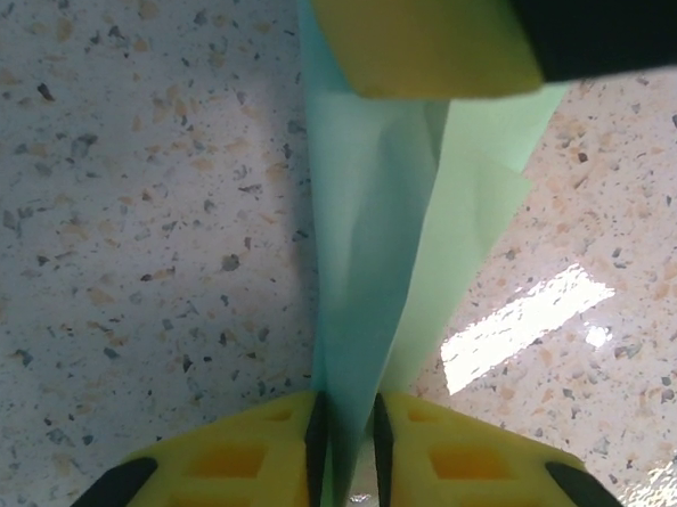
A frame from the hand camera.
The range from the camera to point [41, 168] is 3.4 in.
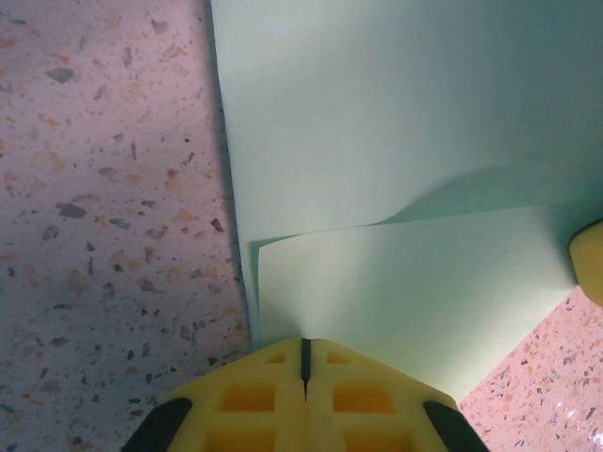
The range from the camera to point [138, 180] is 3.1 in.
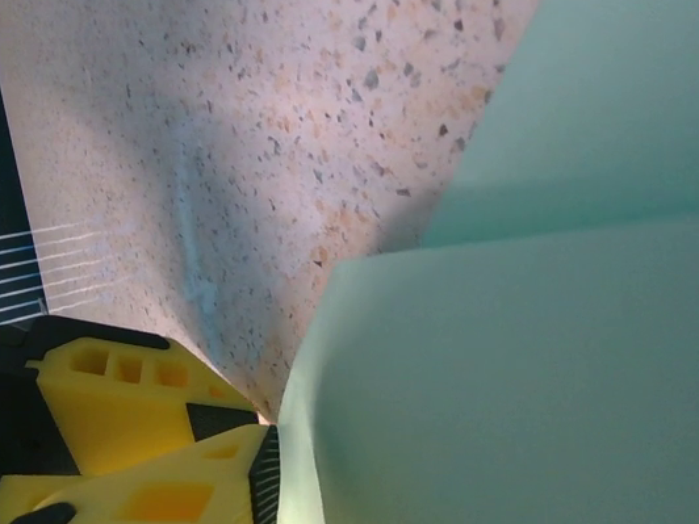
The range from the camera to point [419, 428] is 3.4 in.
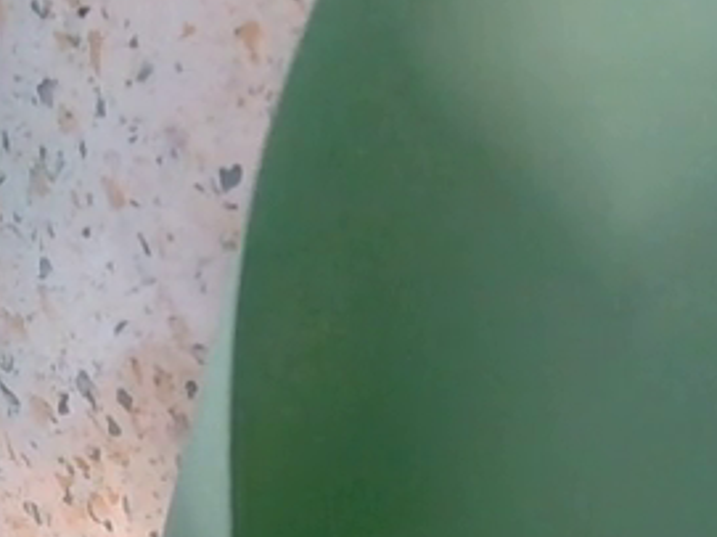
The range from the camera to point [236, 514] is 3.3 in.
